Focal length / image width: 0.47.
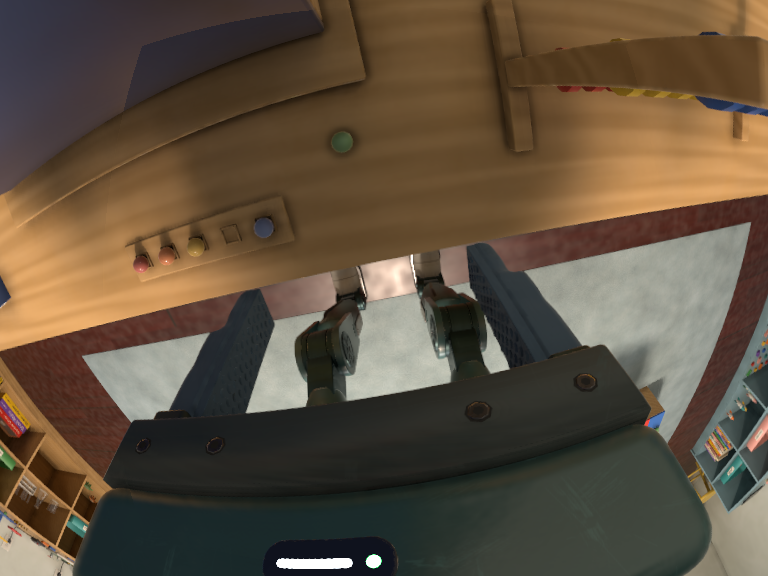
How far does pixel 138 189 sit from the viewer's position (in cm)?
25.5

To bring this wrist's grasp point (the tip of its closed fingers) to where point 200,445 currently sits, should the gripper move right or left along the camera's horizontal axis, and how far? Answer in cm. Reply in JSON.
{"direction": "left", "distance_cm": 2.9}

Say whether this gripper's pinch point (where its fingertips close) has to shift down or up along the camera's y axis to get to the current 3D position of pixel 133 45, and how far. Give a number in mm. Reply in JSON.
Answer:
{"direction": "up", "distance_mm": 101}

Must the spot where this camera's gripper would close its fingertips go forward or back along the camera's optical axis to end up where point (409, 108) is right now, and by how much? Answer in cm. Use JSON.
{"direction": "forward", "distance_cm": 8.9}

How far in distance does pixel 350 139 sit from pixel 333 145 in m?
0.01

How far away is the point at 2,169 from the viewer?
14.1 cm

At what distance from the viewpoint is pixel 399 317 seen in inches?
49.03

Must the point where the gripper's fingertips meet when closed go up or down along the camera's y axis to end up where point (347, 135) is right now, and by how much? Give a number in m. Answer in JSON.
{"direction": "up", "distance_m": 0.108}

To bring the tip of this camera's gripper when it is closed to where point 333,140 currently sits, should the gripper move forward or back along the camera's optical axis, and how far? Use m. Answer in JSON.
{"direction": "forward", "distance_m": 0.086}

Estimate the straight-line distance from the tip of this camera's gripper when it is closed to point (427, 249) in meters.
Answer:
0.16

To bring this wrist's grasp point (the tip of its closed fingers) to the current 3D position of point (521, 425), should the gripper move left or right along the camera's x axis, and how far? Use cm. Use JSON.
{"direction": "right", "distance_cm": 3.1}

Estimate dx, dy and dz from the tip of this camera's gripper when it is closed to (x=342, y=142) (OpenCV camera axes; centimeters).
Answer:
(-2.1, -10.2, 8.5)

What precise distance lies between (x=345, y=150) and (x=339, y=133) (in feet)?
0.04

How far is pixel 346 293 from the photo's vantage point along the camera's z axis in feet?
3.57

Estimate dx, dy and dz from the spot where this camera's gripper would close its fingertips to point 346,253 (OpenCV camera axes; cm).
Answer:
(-2.3, -2.8, 14.5)

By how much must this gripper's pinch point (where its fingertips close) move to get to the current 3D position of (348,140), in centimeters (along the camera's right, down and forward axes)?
(-1.7, -10.4, 8.6)

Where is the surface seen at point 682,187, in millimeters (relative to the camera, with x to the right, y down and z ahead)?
(311, -105, 272)

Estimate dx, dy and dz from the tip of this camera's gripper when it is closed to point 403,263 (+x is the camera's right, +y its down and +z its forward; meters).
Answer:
(0.071, -0.078, 0.995)

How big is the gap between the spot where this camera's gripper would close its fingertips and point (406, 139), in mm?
152

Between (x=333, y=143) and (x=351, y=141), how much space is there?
0.043 feet
